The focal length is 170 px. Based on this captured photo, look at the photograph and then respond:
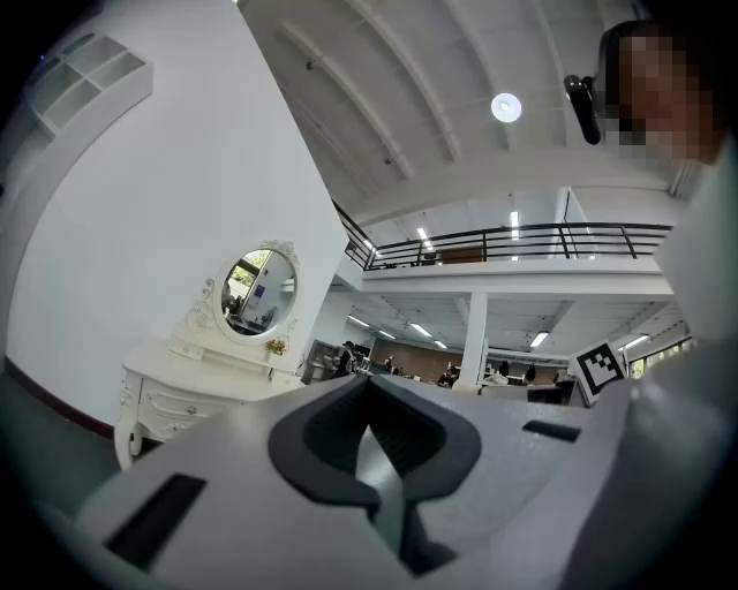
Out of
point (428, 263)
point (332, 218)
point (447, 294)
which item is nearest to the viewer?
point (332, 218)

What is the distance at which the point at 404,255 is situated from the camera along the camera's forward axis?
3.964 metres

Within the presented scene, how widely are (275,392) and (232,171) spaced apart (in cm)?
128.3

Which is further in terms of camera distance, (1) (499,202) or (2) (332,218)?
(1) (499,202)

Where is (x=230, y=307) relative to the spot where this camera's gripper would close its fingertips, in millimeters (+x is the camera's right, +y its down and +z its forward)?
(-821, 39, 747)

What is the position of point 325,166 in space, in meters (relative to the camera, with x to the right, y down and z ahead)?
(-1.270, -3.763, 4.441)

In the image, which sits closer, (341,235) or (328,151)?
(341,235)

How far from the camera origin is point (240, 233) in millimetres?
845

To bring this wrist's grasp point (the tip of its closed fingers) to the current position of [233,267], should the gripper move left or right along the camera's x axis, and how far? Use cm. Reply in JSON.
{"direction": "left", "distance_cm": 78.4}

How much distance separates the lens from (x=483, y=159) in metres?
3.349

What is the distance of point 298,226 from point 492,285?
8.644ft

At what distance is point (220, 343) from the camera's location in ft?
2.548

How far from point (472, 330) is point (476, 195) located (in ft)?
10.290

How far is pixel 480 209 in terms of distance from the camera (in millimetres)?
4241

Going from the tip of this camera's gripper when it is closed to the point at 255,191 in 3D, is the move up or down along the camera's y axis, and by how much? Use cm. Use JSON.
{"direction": "up", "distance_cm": 67.8}

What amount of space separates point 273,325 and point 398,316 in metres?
4.495

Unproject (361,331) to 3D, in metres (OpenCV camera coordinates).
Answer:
(-0.241, 1.444, 6.145)

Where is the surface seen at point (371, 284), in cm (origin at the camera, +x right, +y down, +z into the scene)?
(8.4, -17.0, 386.5)

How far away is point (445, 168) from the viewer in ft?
12.941

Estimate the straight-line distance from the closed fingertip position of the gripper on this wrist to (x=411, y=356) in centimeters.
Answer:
709.5

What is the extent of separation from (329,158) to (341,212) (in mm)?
2259

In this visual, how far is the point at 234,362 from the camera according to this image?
0.791 metres

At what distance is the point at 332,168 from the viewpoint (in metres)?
4.485

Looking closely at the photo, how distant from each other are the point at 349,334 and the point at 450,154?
623.1 centimetres

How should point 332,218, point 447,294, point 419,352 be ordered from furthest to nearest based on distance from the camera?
point 419,352 > point 447,294 > point 332,218

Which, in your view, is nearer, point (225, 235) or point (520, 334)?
point (225, 235)

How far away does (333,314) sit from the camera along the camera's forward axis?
5.021 metres
